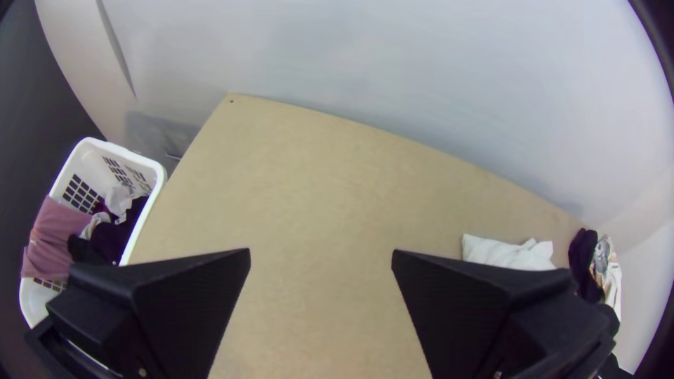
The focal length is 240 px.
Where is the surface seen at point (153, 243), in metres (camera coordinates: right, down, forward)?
(-0.272, 0.080, 0.323)

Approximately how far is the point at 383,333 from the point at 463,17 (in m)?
0.486

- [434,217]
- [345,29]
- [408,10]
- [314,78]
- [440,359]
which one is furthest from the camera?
[314,78]

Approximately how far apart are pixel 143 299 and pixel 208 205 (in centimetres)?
35.3

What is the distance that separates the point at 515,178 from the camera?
48.5 centimetres

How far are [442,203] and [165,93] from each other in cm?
72.8

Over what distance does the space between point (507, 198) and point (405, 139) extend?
280mm

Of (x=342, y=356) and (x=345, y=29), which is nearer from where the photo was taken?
(x=342, y=356)

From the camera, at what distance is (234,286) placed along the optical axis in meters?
0.091

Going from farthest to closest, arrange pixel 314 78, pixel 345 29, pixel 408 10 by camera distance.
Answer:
pixel 314 78 > pixel 345 29 > pixel 408 10

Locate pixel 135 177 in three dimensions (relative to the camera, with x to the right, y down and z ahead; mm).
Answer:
(-451, -40, 465)

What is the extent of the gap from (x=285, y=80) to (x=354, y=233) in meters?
0.322

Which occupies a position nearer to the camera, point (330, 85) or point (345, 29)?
point (345, 29)

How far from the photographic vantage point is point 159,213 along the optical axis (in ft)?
1.143

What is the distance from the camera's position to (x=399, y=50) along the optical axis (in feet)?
1.097

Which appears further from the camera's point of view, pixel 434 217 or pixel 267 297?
pixel 434 217

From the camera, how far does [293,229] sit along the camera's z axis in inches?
14.17

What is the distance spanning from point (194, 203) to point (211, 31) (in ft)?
1.085

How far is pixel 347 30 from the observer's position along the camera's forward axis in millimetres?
327

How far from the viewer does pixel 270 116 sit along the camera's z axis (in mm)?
462

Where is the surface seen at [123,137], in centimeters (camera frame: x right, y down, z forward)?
(-90.1, -25.8, 81.7)

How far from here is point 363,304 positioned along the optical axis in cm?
31.7

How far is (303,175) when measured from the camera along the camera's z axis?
405 mm
